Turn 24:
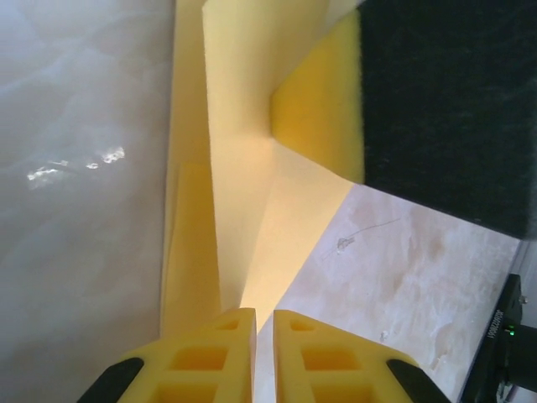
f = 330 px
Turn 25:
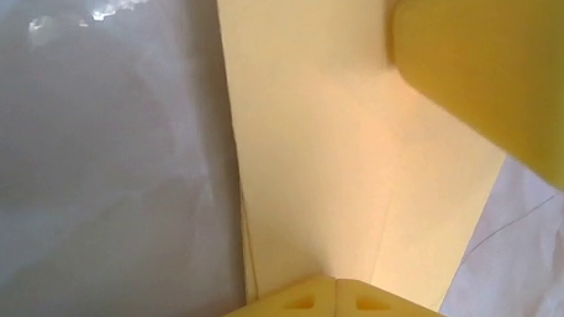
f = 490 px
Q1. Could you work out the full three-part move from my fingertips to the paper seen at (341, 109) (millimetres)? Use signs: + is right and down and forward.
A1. [1, -35, 14]

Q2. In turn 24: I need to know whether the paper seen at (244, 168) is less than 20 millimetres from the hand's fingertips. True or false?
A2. false

